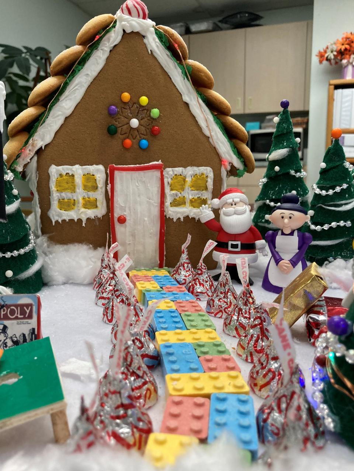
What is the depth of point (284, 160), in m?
0.343
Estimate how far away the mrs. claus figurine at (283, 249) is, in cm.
27.3
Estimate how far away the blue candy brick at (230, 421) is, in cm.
12.4
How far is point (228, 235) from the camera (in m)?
0.297
